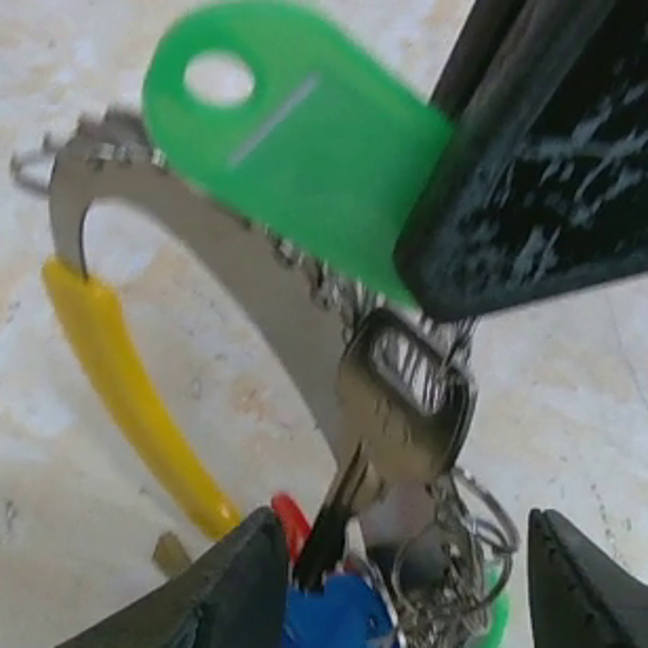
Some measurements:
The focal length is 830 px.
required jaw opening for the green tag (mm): 28
